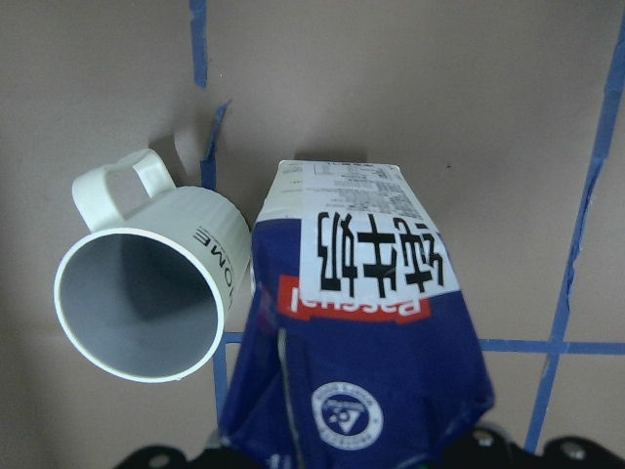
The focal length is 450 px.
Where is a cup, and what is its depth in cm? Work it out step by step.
Location: (146, 285)
Opposite edges: (107, 371), (174, 184)
Size in pixels = sqrt((174 - 107)^2 + (371 - 184)^2) = 199 px
True size ≈ 11.4 cm
Depth = focal length * true size / size in pixels = 450 * 11.4 / 199 = 25.8 cm
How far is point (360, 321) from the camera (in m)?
0.125
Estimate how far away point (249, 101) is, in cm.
27.5
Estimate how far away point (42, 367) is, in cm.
34.8
